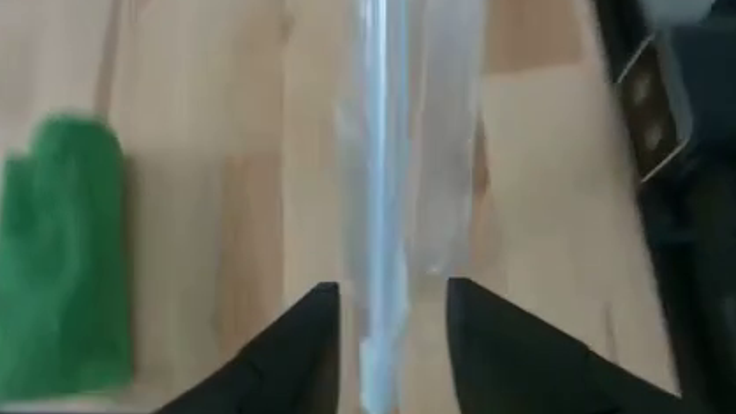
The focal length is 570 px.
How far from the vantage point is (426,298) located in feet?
0.736

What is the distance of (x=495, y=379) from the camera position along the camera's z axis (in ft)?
0.265

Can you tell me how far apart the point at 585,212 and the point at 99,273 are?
191 mm

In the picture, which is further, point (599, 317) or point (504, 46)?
point (504, 46)

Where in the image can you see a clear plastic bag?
(411,96)

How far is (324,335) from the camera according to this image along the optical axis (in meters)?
0.080

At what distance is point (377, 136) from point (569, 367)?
0.610 ft

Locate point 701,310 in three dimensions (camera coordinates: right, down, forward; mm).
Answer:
(118, 37, 208)

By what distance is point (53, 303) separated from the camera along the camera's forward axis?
0.659 ft

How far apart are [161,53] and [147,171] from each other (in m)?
0.065

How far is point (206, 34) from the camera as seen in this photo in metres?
0.282

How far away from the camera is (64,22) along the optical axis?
30.0 centimetres

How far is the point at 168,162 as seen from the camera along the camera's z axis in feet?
0.856

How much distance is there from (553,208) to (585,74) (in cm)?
6.2

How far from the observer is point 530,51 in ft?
0.832

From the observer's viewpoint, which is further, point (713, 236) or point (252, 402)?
point (713, 236)

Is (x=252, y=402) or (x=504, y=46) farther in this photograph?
(x=504, y=46)

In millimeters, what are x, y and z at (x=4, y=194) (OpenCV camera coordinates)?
(-145, -5, 217)
